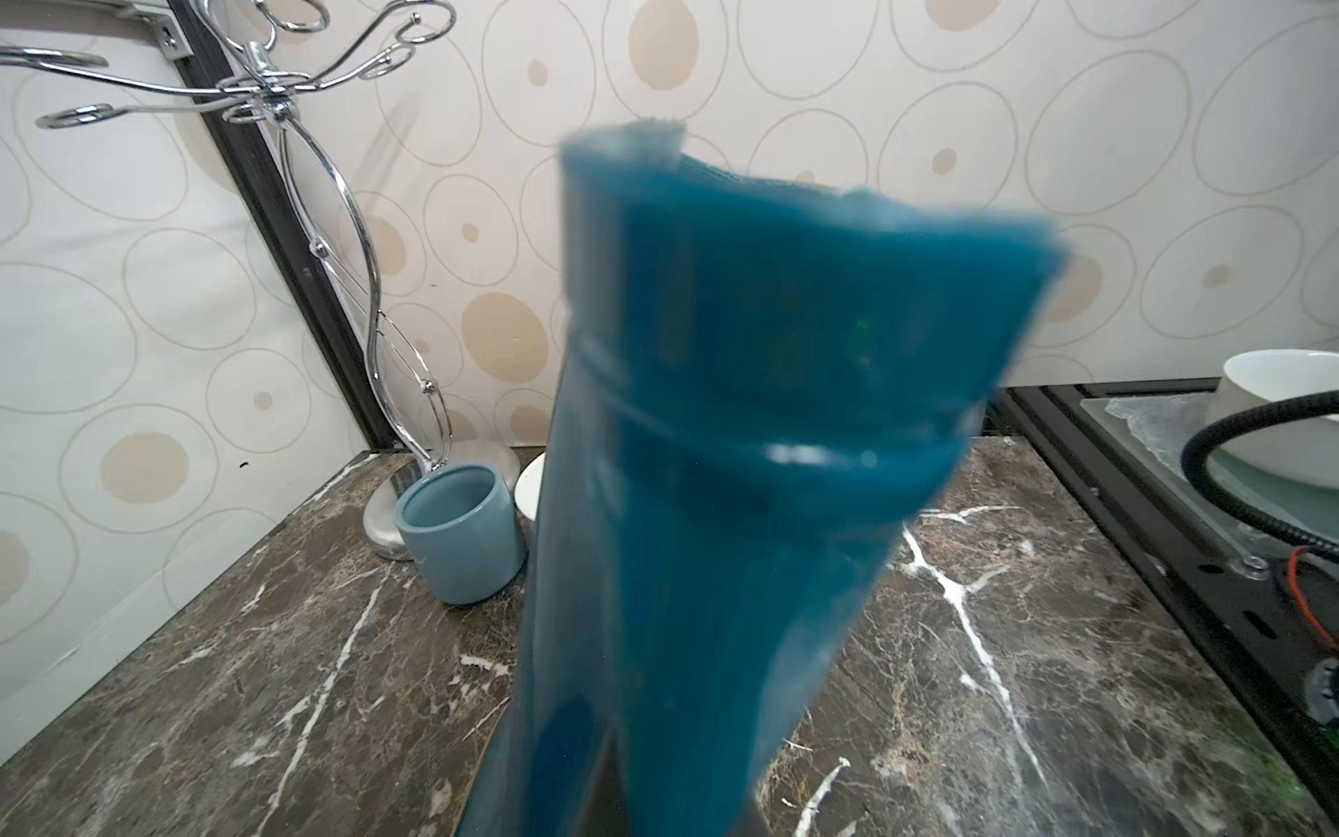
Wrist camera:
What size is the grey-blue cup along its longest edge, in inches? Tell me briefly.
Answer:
About 4 inches.
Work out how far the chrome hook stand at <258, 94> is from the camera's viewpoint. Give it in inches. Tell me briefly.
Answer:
Looks like 12 inches.
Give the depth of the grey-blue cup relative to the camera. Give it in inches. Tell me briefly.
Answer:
13 inches from the camera.
